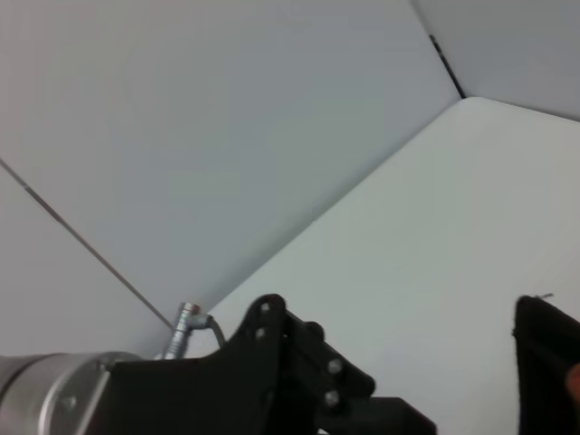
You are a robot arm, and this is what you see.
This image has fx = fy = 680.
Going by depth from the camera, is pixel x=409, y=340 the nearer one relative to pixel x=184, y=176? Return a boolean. true
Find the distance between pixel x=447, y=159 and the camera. Estimated at 671 millimeters.
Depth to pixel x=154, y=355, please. Pixel x=154, y=355 sits about 734 millimeters away.
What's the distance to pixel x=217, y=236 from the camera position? 713 millimeters, roughly.
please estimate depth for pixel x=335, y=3 673 millimeters.
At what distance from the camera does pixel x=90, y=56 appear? The depth is 608 millimeters.
